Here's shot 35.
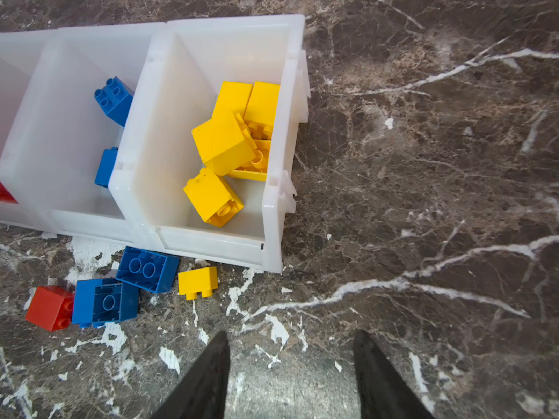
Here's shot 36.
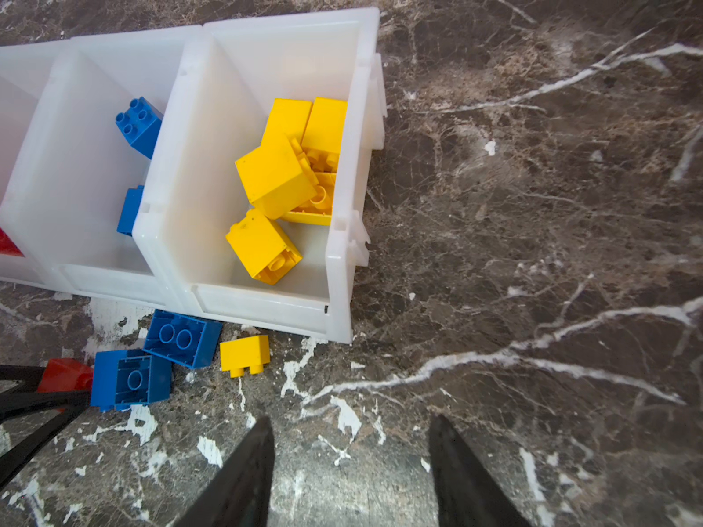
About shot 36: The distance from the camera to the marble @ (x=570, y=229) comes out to 198mm.
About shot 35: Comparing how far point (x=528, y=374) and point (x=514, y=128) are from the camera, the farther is point (x=514, y=128).
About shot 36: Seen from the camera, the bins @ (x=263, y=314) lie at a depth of 189mm.
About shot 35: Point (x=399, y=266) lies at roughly 197mm from the camera.
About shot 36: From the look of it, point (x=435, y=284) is 209mm from the camera.
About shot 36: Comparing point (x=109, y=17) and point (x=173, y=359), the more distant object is point (x=109, y=17).
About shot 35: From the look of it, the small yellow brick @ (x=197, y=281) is 218mm from the camera.
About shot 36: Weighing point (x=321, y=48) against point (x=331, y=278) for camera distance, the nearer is point (x=331, y=278).
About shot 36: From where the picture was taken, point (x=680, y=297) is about 178mm away.
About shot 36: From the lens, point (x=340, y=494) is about 195mm away.
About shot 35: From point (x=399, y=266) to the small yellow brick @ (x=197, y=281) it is 178mm.
